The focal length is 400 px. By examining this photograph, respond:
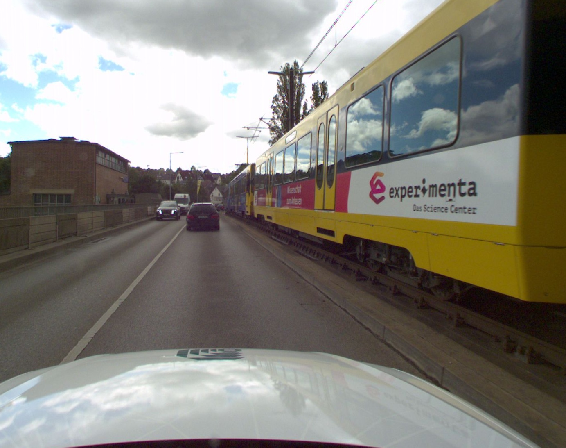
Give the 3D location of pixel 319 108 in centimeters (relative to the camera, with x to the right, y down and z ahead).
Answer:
(73, -258, 910)

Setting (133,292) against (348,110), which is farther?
(348,110)

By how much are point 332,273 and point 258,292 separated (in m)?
1.60

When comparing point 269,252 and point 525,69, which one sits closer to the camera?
point 525,69

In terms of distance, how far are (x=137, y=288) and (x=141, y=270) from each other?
2014mm

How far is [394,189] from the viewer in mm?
5495

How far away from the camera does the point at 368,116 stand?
20.7 feet

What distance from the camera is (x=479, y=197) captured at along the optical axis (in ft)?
13.1

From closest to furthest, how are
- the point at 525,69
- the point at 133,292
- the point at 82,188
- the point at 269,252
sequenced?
the point at 525,69
the point at 133,292
the point at 269,252
the point at 82,188

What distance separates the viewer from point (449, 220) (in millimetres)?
4398

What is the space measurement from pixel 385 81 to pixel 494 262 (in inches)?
118

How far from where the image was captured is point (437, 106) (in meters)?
4.61

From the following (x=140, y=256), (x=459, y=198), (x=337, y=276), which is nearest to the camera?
(x=459, y=198)

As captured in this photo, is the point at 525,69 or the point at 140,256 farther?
the point at 140,256

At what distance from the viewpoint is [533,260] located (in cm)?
401

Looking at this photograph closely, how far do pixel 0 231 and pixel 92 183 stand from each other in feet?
139

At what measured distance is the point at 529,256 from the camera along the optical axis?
158 inches

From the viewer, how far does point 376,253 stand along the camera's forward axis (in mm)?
6439

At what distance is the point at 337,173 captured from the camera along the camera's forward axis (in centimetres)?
777

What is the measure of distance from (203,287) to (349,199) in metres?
3.00

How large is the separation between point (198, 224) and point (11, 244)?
10.7m

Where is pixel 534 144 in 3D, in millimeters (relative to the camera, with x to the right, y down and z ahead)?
(2126, -702, 3948)

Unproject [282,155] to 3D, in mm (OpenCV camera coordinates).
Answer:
(-135, -2231, 13198)
